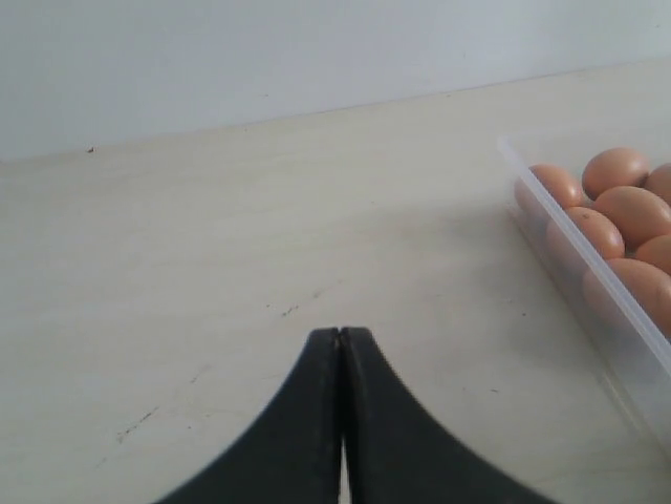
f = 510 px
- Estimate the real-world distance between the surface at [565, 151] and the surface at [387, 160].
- 17.4 centimeters
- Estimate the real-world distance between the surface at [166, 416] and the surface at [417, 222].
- 24.7 centimeters
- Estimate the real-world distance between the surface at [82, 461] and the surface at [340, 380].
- 26.0 centimeters
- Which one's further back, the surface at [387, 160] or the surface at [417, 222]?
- the surface at [387, 160]
